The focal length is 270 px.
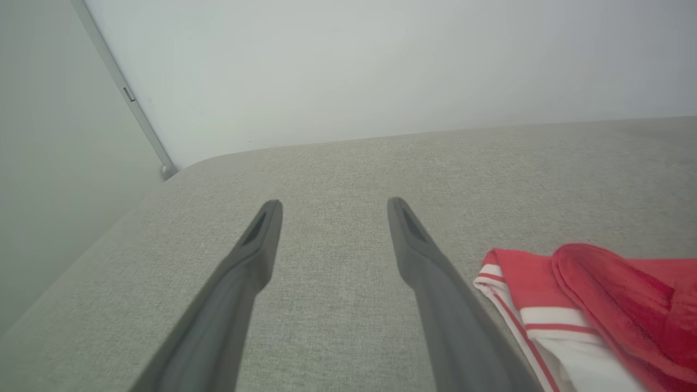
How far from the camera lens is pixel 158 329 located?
20.7 cm

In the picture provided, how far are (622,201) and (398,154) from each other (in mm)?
245

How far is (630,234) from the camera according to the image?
0.679 feet

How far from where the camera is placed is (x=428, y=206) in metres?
0.272

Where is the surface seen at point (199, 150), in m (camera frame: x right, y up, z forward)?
(-0.443, 0.109, 0.782)

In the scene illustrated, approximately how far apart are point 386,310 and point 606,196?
0.240 m

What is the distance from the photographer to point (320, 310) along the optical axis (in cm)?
20.0

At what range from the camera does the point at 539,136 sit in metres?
0.370

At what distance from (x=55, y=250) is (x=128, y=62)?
47.0 cm

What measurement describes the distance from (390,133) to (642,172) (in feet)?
1.524

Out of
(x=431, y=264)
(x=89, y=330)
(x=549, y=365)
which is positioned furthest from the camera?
(x=89, y=330)

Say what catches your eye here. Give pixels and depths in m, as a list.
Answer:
- garment (599, 294): 0.150 m
- metal strip (145, 130): 0.732 m

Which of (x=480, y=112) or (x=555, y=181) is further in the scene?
(x=480, y=112)

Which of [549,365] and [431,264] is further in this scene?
[549,365]

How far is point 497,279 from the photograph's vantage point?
0.619 ft

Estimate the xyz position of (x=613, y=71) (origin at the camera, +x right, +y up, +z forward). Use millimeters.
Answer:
(547, 239, 519)

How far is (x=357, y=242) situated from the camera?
0.813 feet

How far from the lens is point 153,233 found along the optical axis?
31.7 centimetres
